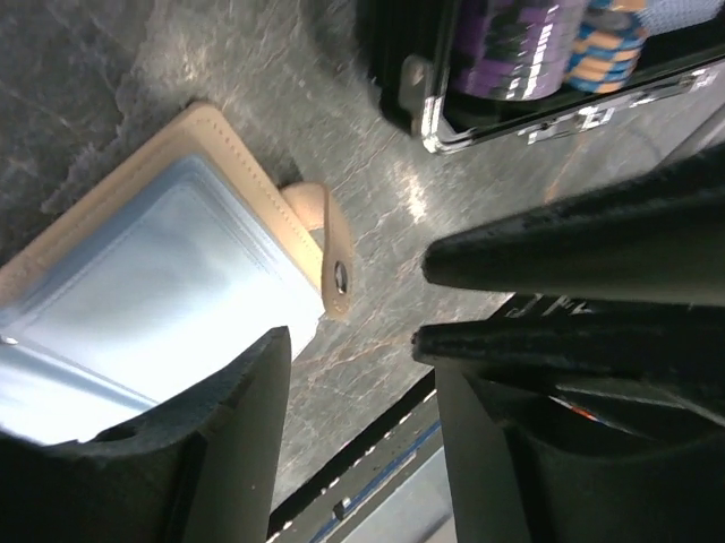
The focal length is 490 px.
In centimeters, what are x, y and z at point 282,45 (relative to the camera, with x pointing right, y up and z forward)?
(-2.1, 6.1, 13.1)

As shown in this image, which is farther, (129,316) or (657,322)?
(129,316)

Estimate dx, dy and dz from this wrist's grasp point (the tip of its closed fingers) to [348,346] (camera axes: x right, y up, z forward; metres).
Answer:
(-0.007, -0.019, 0.098)

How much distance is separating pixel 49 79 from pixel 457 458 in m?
0.120

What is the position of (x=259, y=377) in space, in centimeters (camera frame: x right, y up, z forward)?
(-2.2, -2.2, 10.3)

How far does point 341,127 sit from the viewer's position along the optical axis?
16.1 centimetres

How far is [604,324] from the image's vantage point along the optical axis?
69 mm

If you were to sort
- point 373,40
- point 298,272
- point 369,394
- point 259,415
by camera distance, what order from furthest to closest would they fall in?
point 369,394
point 298,272
point 373,40
point 259,415

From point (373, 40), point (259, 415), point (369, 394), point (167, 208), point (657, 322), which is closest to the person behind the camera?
point (657, 322)

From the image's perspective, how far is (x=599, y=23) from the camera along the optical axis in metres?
0.141

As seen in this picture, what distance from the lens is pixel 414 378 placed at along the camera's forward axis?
0.323 meters

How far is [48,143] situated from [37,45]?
21mm

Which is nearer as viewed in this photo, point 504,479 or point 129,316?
point 504,479

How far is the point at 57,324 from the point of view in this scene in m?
0.129

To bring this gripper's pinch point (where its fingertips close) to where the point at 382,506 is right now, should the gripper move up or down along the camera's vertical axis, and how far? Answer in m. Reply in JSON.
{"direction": "down", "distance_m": 0.193}

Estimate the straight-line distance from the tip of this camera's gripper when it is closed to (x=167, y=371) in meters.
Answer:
0.067

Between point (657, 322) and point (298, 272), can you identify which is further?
point (298, 272)

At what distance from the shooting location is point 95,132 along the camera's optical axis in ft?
0.378

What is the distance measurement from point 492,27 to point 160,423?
0.380ft

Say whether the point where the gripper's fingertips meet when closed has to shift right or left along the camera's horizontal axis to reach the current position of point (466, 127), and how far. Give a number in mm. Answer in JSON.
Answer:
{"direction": "right", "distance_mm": 29}

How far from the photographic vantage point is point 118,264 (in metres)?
0.126

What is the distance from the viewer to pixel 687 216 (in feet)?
0.208

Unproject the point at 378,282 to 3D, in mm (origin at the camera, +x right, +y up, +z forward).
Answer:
(8, -5, 229)

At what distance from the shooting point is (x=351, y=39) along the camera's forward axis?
14.4 centimetres

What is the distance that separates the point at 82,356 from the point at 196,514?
9.5 cm

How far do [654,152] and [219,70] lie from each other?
13.83 inches

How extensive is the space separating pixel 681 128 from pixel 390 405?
0.304 m
